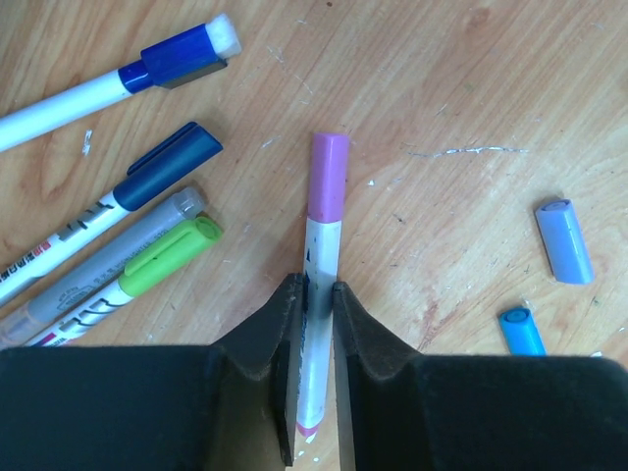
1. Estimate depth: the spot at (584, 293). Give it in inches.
6.0in or so.
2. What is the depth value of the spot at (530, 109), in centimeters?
Close to 13.4cm.
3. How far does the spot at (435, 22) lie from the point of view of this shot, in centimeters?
About 12.7cm.
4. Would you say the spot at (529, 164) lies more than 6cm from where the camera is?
Yes.
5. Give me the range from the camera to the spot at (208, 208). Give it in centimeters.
Approximately 14.5cm.
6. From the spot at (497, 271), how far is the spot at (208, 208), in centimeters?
Best guess: 11.4cm.
